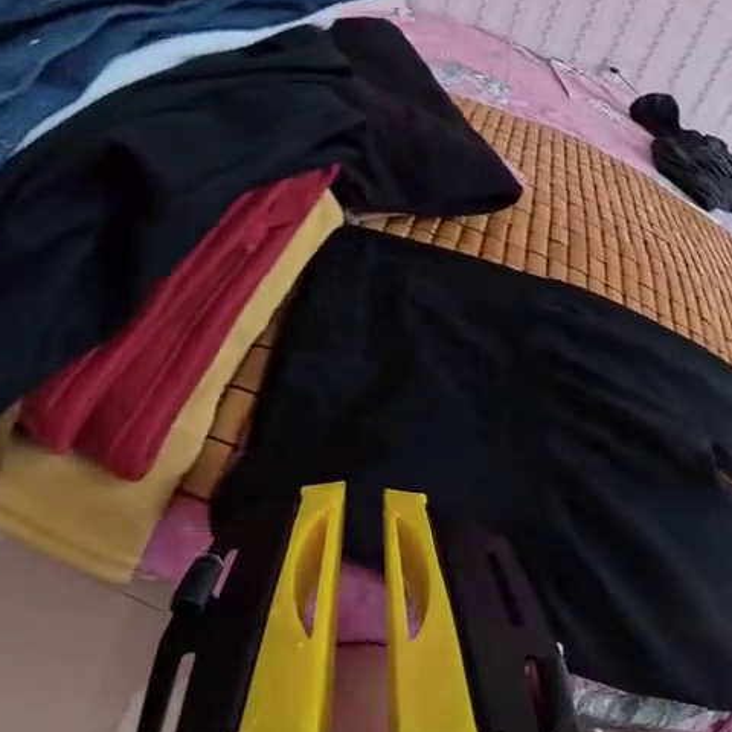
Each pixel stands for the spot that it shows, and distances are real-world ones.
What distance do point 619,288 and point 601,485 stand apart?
0.30 m

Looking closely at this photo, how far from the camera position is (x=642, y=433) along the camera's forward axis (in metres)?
0.32

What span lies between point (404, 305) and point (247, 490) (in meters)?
0.21

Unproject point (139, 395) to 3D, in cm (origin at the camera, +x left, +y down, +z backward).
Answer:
(12.7, 1.1, -22.3)

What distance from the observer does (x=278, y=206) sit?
27.2 centimetres

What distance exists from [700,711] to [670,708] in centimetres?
3.8

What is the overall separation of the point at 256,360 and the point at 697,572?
403mm

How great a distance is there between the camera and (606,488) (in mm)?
293

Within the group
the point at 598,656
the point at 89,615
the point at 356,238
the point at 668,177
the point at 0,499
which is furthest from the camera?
the point at 668,177

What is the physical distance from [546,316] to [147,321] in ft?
1.12

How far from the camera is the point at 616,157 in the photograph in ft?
2.67

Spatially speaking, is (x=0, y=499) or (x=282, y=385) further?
(x=282, y=385)

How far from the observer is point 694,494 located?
30.2 centimetres

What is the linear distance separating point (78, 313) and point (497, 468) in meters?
0.28

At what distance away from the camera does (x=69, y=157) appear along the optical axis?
129 mm

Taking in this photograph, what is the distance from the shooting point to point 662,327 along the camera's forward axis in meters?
0.44

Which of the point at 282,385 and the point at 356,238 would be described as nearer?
the point at 282,385

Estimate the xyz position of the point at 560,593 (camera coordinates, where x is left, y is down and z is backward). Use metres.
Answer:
(-0.137, 0.150, -0.248)

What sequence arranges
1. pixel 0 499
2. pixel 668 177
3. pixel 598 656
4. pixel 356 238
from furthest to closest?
pixel 668 177, pixel 356 238, pixel 598 656, pixel 0 499

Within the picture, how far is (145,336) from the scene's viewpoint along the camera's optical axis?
0.729 ft

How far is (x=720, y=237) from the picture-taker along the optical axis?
2.405 feet

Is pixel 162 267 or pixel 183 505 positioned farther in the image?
pixel 183 505

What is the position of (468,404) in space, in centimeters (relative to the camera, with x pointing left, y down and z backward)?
(-7.9, 2.8, -32.6)
